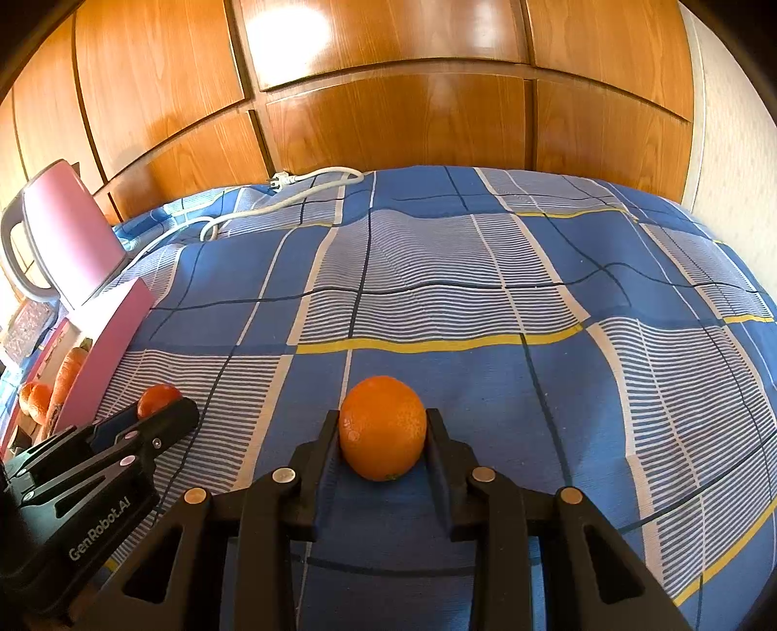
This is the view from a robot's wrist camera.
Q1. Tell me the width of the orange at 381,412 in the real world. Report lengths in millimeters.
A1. 31 millimeters

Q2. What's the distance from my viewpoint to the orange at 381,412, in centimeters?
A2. 9.9 centimeters

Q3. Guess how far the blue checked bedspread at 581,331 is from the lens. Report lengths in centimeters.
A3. 13.6 centimeters

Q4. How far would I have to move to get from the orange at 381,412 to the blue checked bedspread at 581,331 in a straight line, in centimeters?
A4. 11.8 centimeters

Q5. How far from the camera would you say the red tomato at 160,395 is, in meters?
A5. 0.124 meters

